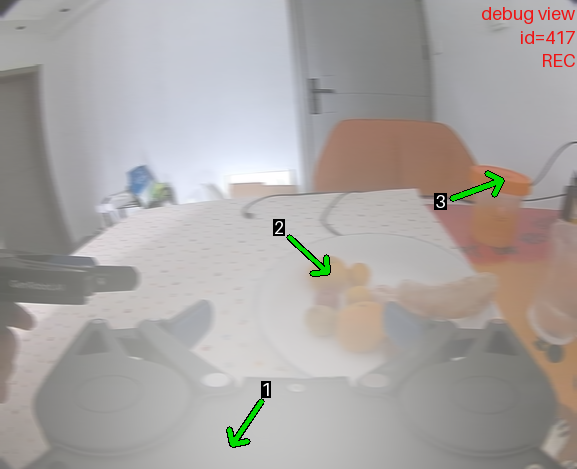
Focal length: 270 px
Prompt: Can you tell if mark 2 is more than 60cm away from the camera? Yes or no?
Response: no

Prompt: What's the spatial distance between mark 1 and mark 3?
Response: 39.5cm

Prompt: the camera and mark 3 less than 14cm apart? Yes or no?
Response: no

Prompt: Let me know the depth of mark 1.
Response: 3.7cm

